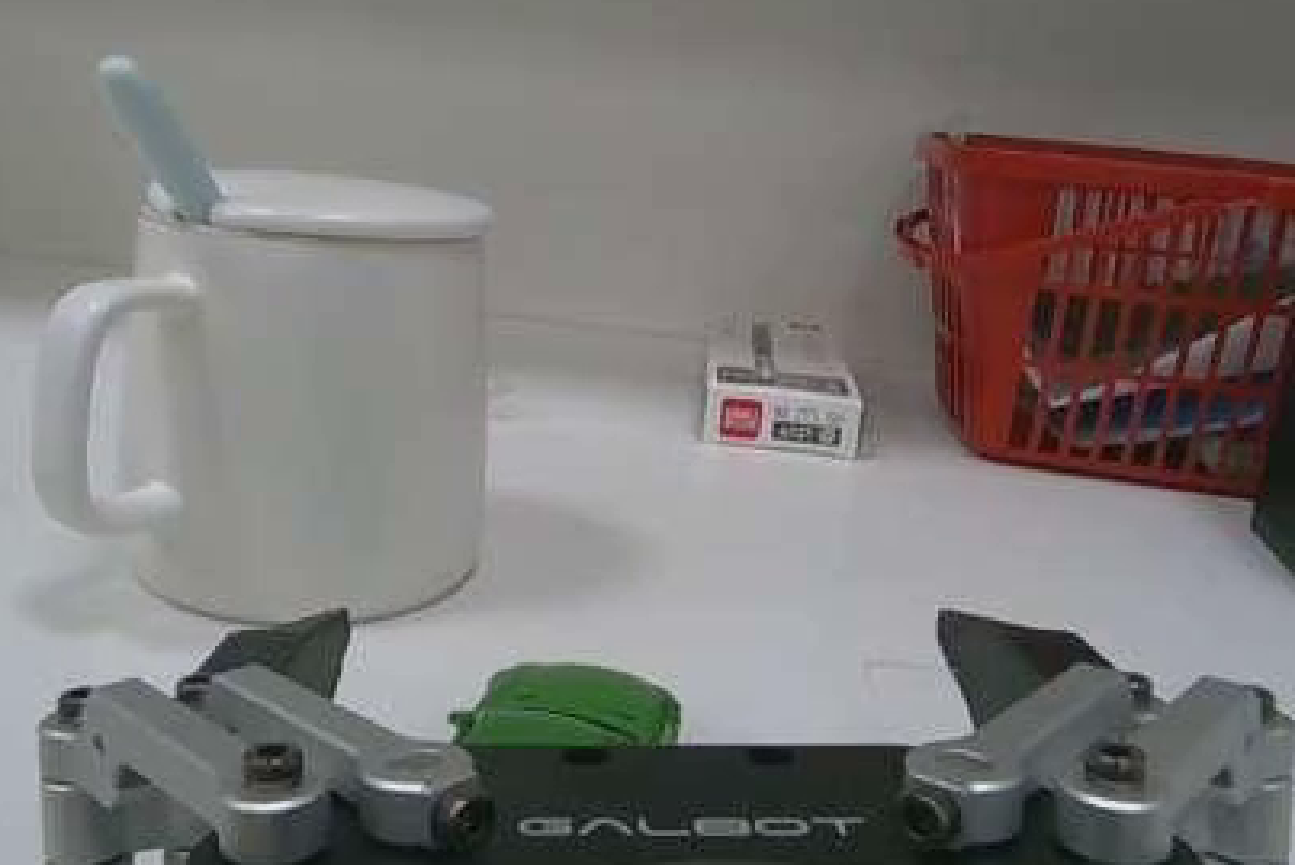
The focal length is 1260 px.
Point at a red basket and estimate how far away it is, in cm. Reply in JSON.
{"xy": [1110, 287], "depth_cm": 43.9}
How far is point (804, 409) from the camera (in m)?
0.461
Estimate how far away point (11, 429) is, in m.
0.414
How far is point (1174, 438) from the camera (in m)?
0.460
